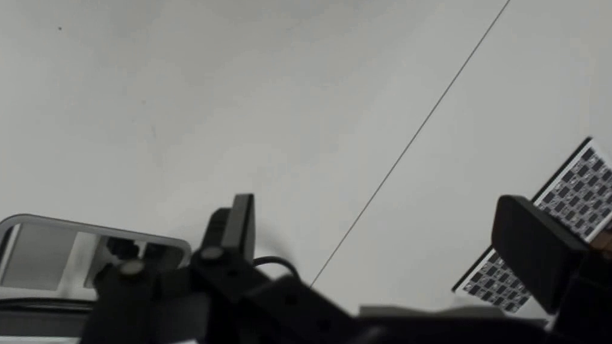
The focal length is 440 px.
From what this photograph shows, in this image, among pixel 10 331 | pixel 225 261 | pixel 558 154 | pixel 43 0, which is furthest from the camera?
pixel 558 154

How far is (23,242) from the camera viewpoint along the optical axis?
1.072ft

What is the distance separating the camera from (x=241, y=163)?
0.381 meters

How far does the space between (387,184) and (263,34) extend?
23.3 cm

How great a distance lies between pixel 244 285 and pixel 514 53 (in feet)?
1.503

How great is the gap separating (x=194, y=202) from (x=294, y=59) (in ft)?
0.489

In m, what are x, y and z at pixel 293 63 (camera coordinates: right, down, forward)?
(-0.010, -0.087, 0.352)

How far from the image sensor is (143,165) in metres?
0.339

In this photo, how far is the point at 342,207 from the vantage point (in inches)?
18.66

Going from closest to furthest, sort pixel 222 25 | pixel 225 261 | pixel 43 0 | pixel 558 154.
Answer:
pixel 225 261 < pixel 43 0 < pixel 222 25 < pixel 558 154

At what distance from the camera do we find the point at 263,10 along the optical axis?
12.49 inches

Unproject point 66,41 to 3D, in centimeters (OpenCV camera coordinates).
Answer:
(-15.1, -8.2, 27.0)

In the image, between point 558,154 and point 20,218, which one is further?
point 558,154

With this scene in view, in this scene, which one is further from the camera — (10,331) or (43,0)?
(10,331)

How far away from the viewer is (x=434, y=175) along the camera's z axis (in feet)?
1.703

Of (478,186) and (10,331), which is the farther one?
(478,186)

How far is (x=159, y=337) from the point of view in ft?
0.360

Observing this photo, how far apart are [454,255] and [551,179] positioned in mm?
179

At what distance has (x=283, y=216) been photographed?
43.9cm

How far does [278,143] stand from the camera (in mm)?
388

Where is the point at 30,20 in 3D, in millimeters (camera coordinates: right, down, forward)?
(-164, -90, 256)

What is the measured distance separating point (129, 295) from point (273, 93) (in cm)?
27.5

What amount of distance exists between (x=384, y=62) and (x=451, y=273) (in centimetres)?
40.0
